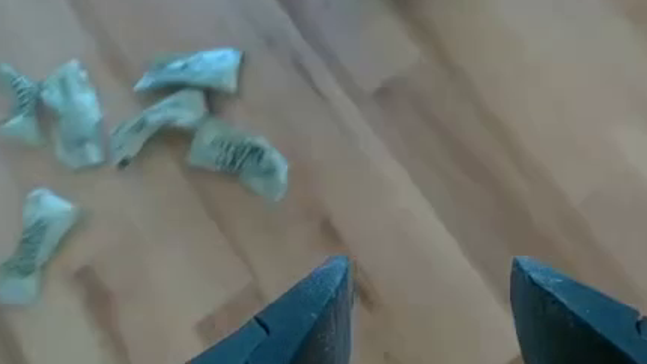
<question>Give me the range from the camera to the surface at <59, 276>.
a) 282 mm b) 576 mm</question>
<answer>a) 282 mm</answer>
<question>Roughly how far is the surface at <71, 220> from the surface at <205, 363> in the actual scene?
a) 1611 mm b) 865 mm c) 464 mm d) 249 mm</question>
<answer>d) 249 mm</answer>
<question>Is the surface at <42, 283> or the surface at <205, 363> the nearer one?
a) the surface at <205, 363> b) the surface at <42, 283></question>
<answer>a) the surface at <205, 363></answer>
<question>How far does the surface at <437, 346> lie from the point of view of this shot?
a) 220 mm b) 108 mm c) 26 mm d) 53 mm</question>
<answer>a) 220 mm</answer>
